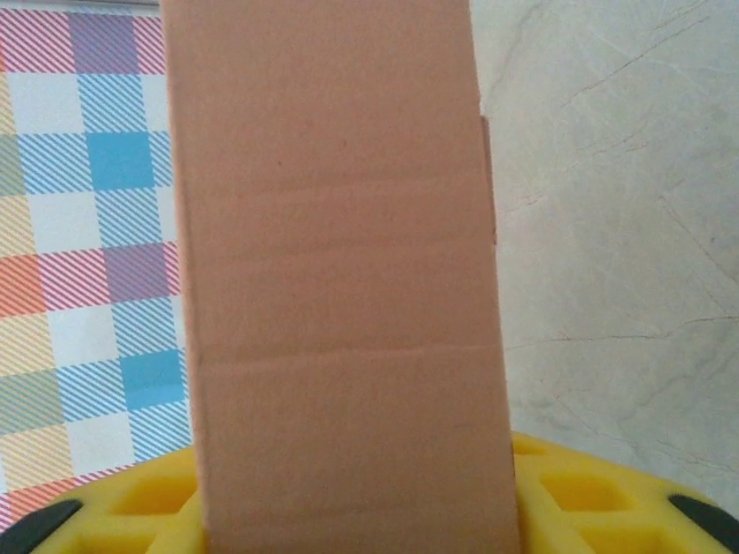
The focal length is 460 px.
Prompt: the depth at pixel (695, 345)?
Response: Its depth is about 18.2 cm.

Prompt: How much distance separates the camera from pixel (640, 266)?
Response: Roughly 20.2 cm.

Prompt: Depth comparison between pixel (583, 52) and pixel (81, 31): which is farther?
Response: Pixel (81, 31) is farther.

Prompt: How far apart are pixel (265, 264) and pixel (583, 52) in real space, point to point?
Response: They're about 22.4 cm apart.

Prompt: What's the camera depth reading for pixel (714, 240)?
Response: Approximately 17.1 cm.

